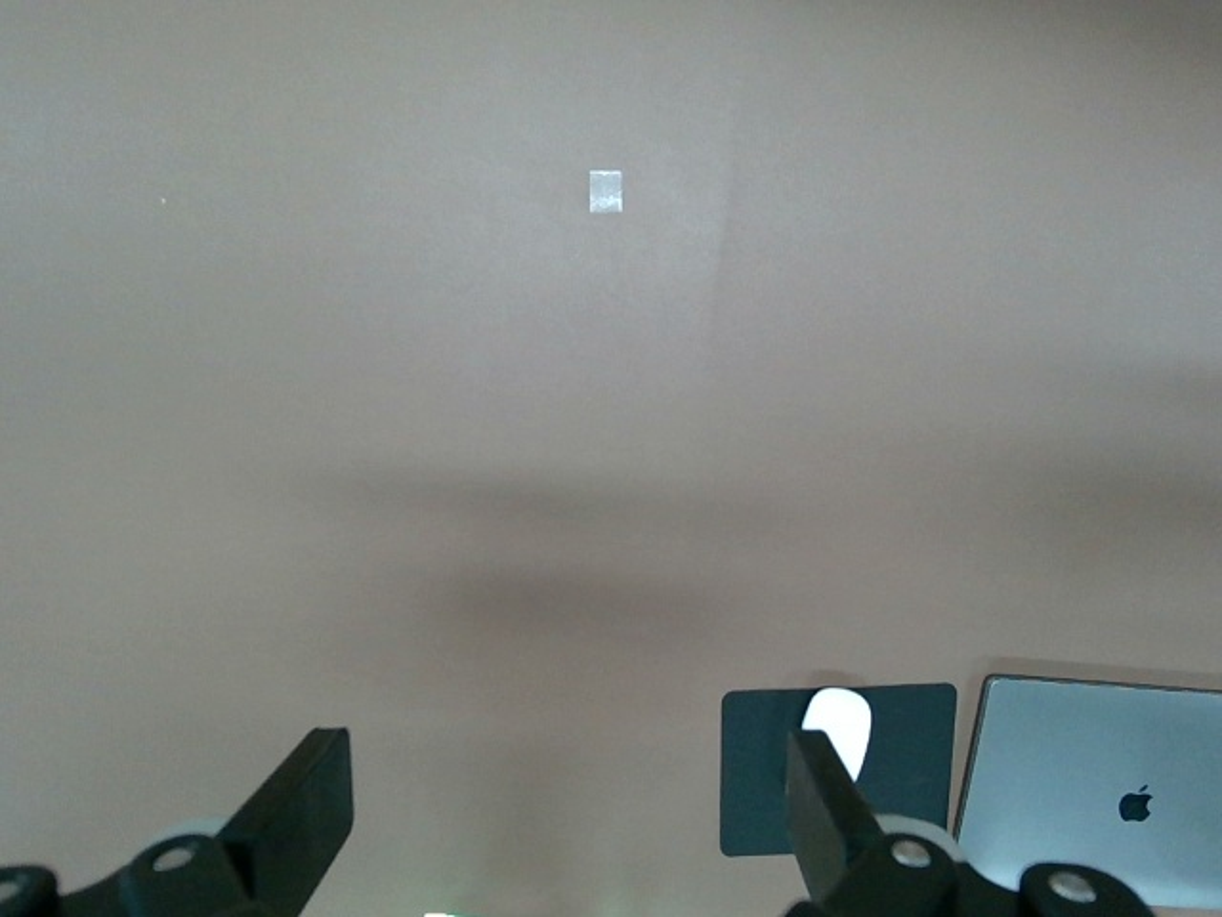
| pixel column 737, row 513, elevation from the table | 0.0 cm |
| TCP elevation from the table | 43.1 cm |
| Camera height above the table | 58.1 cm |
